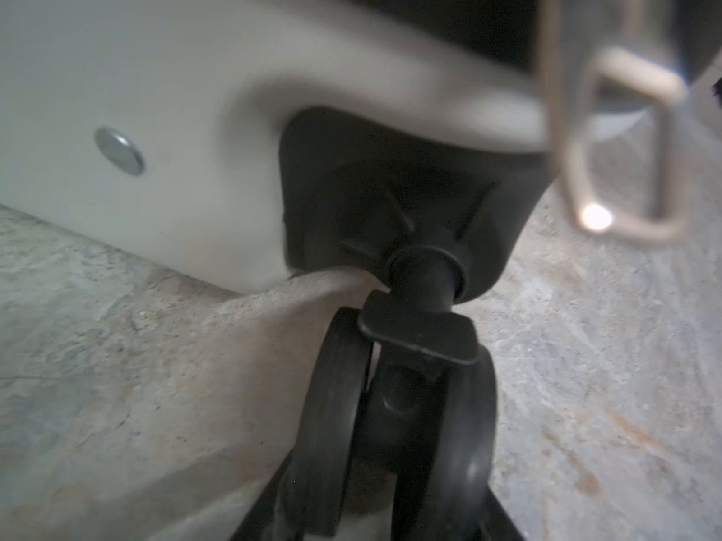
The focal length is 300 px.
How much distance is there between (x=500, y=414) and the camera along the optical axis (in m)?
0.12

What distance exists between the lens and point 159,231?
0.10 m

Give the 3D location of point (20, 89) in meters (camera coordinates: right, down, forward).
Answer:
(-0.072, -0.036, 0.069)

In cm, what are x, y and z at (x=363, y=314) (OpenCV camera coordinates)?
(0.1, 0.9, 6.5)

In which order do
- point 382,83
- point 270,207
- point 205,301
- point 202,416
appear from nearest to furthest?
1. point 382,83
2. point 270,207
3. point 202,416
4. point 205,301

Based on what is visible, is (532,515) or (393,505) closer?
(393,505)

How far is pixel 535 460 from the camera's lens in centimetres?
11.5

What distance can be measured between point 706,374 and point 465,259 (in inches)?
7.60

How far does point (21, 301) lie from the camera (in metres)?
0.11

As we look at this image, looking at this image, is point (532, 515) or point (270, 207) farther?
point (532, 515)

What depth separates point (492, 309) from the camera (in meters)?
0.15

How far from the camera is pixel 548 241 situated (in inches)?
7.43

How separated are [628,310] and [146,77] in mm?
234

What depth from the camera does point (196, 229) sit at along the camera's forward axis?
0.303ft

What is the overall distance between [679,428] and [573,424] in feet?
0.20

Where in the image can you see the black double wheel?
(394, 411)

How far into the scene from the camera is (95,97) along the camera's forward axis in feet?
0.21

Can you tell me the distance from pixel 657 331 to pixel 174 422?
0.24 m
